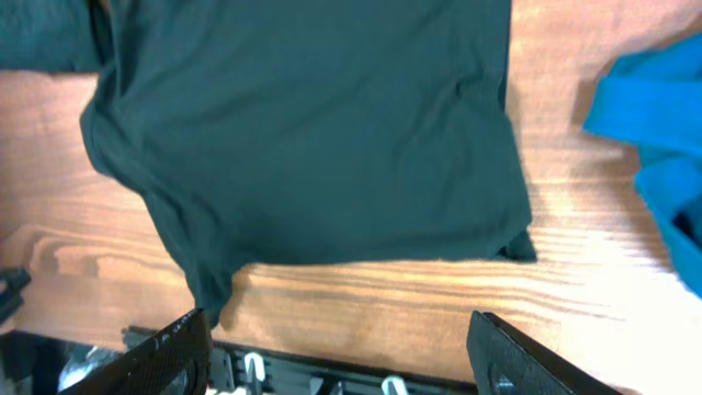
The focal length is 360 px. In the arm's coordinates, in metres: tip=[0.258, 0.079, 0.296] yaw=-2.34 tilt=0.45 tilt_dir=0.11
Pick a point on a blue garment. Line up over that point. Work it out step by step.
Blue garment: at (647, 105)
Where the gripper would land: (450, 191)
Error right in the picture ~ 0.152 m
Error up in the picture ~ 0.080 m
Picture right, in the arm's axes = (cos(yaw), sin(yaw)) = (cos(-2.34), sin(-2.34)) = (-0.696, -0.718)
Picture up, in the arm's axes = (-sin(yaw), cos(yaw)) = (0.718, -0.696)
Move = error right * picture right + error up * picture up = 0.152 * (-0.696, -0.718) + 0.080 * (0.718, -0.696) = (-0.048, -0.165) m
New position = tip + move = (0.258, 0.079) + (-0.048, -0.165) = (0.210, -0.086) m
Distance to move = sqrt((-0.048)**2 + (-0.165)**2) = 0.172 m
Already lined up (within 0.02 m)? 0.172 >= 0.02, so no
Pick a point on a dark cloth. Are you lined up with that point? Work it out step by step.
Dark cloth: at (296, 120)
Where the gripper would land: (450, 191)
Error right in the picture ~ -0.185 m
Error up in the picture ~ 0.077 m
Picture right, in the arm's axes = (cos(yaw), sin(yaw)) = (cos(-2.34), sin(-2.34)) = (-0.696, -0.718)
Picture up, in the arm's axes = (-sin(yaw), cos(yaw)) = (0.718, -0.696)
Move = error right * picture right + error up * picture up = -0.185 * (-0.696, -0.718) + 0.077 * (0.718, -0.696) = (0.184, 0.079) m
New position = tip + move = (0.258, 0.079) + (0.184, 0.079) = (0.442, 0.158) m
Distance to move = sqrt(0.184**2 + 0.079**2) = 0.200 m
Lined up (within 0.02 m)? 0.200 >= 0.02, so no
